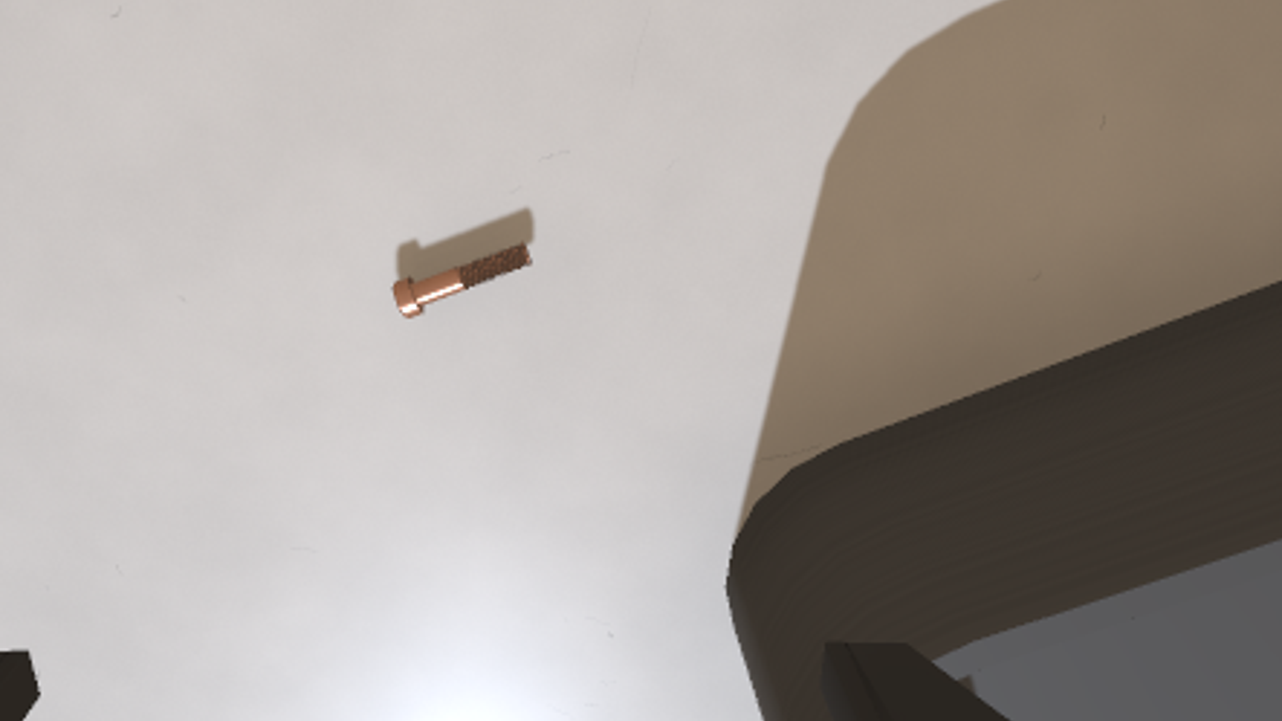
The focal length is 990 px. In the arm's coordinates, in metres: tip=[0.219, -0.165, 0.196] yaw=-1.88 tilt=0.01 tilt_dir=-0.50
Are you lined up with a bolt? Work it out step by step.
Bolt: at (455, 279)
Spot straight below the gripper: (483, 312)
Gap right in the image ≈ -0.006 m
Gap up in the image ≈ 0.010 m
Image right, in the arm's axes = (cos(yaw), sin(yaw)) = (cos(-1.88), sin(-1.88)) = (-0.304, -0.953)
Image up, in the arm's axes = (-sin(yaw), cos(yaw)) = (0.953, -0.304)
Move = gap right × image right + gap up × image up = -0.006 × (-0.304, -0.953) + 0.010 × (0.953, -0.304) = (0.011, 0.003) m
Target = tip + move = (0.219, -0.165) + (0.011, 0.003) = (0.230, -0.162) m
Distance to move = √(0.011² + 0.003²) = 0.011 m
Lined up (within 0.02 m)? 0.011 < 0.02, so yes
